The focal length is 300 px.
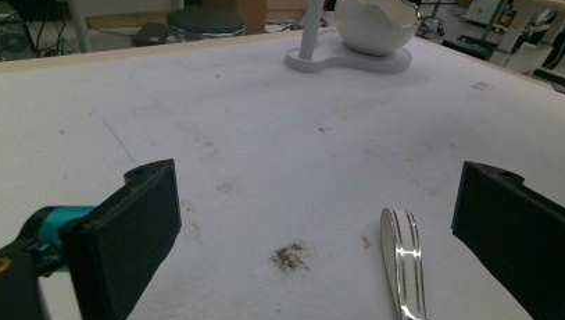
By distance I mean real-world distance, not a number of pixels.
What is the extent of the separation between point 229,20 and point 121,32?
4.510 ft

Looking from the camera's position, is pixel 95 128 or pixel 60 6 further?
pixel 60 6

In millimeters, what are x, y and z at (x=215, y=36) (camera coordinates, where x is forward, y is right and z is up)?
(1138, -252, 466)

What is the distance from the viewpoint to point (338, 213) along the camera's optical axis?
0.731 feet

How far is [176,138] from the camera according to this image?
26.7 centimetres

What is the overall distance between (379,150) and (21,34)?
5.228 ft

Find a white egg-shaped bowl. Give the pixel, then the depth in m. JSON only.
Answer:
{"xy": [376, 17], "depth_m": 0.430}

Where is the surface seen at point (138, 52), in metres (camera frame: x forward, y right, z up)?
(0.402, -0.193, 0.144)

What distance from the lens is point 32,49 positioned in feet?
4.252

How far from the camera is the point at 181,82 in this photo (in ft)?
1.151

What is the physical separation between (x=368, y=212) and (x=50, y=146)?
0.253 metres

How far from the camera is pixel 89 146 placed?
0.795 ft

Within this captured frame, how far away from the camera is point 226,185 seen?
23.0 centimetres

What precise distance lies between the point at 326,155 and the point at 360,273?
0.120 metres

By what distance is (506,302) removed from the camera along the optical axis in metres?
0.184

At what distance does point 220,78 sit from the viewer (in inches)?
14.72

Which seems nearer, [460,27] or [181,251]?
[181,251]

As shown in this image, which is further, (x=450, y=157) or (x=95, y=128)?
(x=450, y=157)
